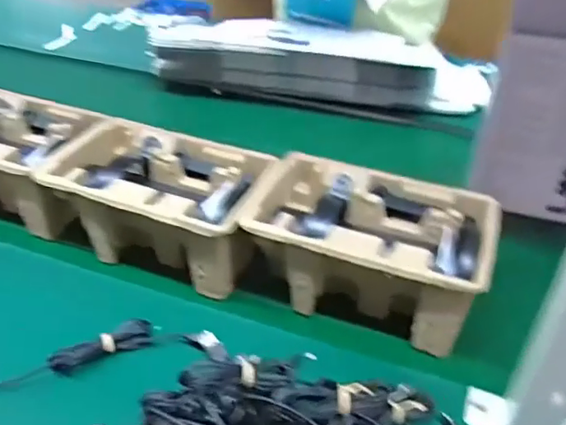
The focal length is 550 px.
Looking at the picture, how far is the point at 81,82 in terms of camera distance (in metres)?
1.248

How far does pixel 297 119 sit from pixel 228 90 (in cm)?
31.4

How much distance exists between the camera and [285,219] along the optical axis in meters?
0.528

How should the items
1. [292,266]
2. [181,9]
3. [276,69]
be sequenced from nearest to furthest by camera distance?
1. [292,266]
2. [276,69]
3. [181,9]

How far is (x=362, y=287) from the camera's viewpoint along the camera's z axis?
1.837ft

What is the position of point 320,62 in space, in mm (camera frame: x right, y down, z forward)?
(65, -259, 953)

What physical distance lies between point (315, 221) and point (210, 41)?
0.573 m

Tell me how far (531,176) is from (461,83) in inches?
16.26

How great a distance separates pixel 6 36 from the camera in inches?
94.86

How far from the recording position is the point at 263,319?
1.939ft

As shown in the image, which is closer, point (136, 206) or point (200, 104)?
point (136, 206)

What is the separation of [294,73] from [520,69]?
0.425 m

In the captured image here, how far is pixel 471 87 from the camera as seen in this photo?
1.032 meters

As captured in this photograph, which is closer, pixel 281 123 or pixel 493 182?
pixel 493 182

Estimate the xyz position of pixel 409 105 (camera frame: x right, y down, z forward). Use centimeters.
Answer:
(21.0, -17.9, 92.2)

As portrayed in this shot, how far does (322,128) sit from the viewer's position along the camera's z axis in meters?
1.284

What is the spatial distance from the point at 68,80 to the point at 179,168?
0.745 meters

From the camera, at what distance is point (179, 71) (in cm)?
101.5

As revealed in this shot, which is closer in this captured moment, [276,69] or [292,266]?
[292,266]

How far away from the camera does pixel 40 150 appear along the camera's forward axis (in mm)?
641

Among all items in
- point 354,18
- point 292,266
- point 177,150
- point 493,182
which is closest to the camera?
point 292,266

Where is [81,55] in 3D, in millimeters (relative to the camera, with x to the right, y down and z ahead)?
(-448, -349, 1231)

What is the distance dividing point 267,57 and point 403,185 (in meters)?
0.494
